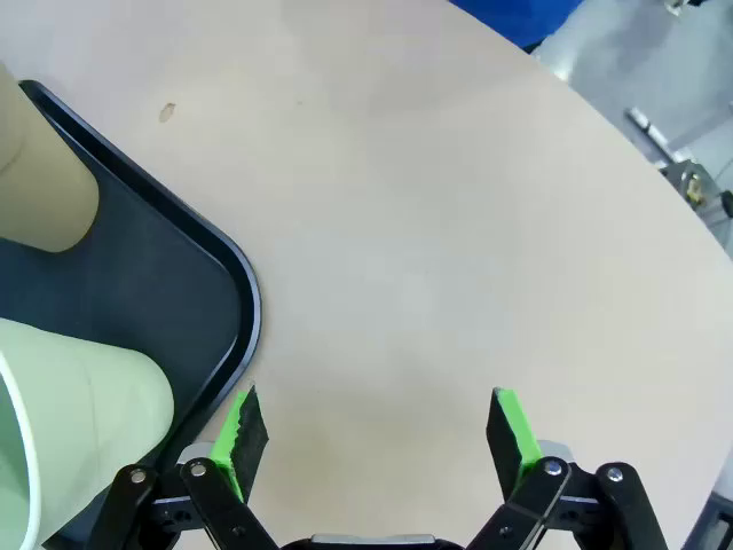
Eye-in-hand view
Say the depth of pixel 680,378. (in cm)
=> 28
In the actual world, pixel 81,46 is how far from pixel 266,384 in cm?
=> 33
What's the depth to pixel 411,270 in cm?
=> 26
